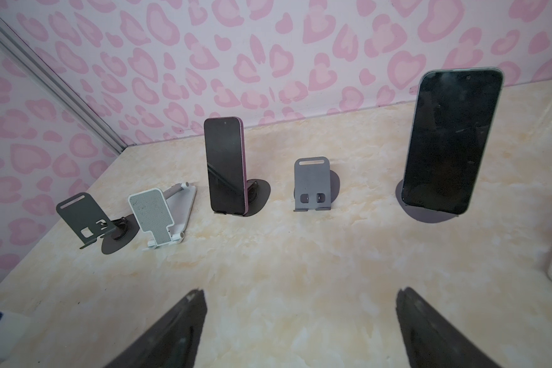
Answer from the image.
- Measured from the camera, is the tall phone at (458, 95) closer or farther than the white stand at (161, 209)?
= closer
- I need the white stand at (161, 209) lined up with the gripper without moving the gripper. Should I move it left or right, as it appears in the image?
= right
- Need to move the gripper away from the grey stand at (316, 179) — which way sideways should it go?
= left
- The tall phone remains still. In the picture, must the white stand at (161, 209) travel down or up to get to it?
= up
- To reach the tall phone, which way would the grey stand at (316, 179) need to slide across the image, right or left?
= right
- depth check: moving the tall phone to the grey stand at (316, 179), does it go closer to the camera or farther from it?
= farther
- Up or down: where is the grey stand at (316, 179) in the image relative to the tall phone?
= down
